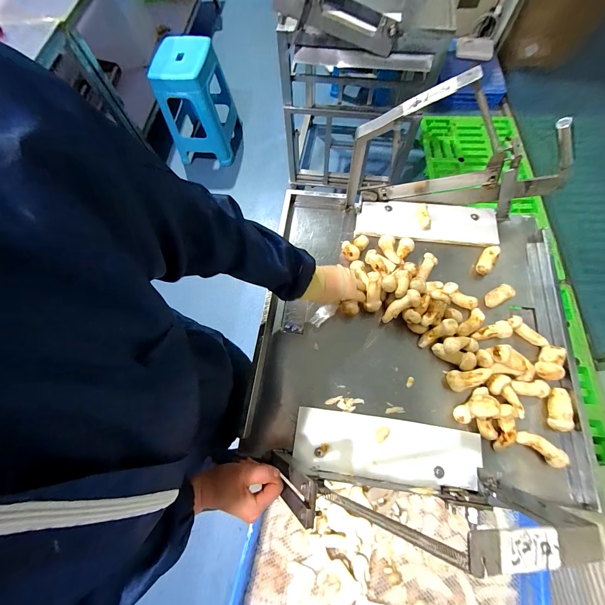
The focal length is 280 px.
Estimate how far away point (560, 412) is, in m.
0.477
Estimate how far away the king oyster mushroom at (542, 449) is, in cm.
46.6
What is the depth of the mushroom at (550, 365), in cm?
51.1
